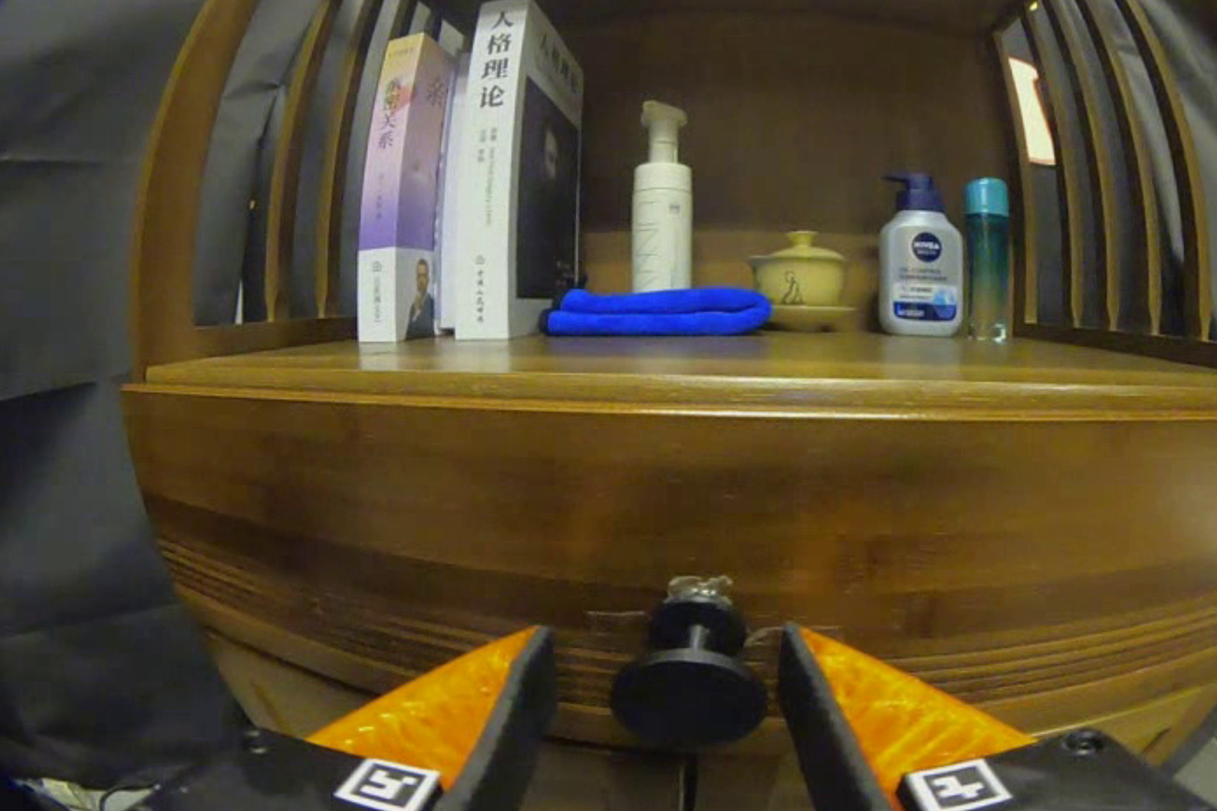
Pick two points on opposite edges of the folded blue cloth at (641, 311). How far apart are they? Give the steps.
Real span ~ 13.6 cm
Opposite edges: (548, 311), (771, 311)
Span in the image = 771 - 548 = 223 px
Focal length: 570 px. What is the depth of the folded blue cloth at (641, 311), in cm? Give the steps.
Depth = focal length * real span / span in the image = 570 * 13.6 / 223 = 34.8 cm
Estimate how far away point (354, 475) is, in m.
0.165
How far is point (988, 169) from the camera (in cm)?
43.6
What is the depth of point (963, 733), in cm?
8.0
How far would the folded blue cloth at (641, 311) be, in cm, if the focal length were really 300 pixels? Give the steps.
Depth = focal length * real span / span in the image = 300 * 13.6 / 223 = 18.3 cm
